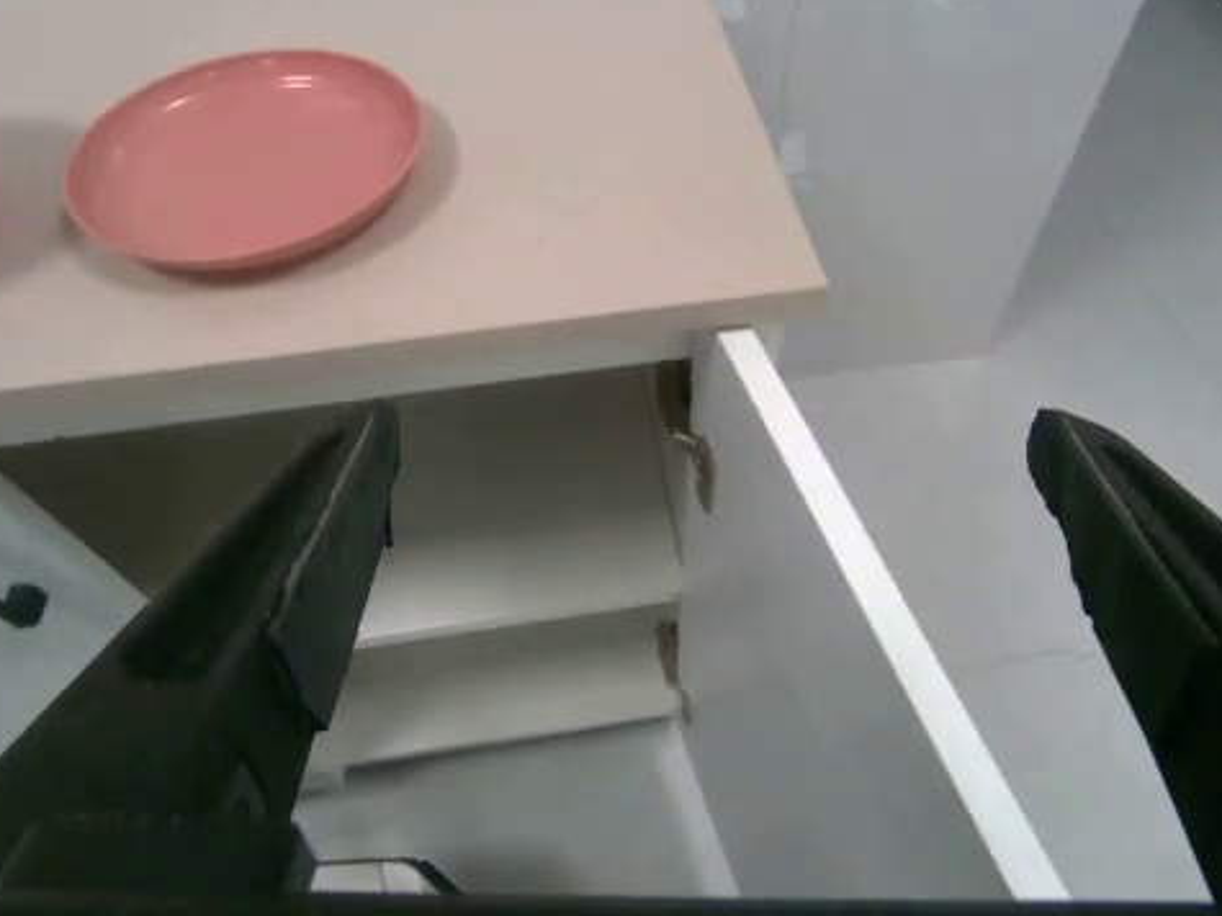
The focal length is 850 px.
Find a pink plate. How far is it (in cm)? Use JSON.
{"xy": [240, 165], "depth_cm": 42.8}
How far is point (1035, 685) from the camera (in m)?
1.06
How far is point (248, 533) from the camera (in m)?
0.09
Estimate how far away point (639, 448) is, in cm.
75.9
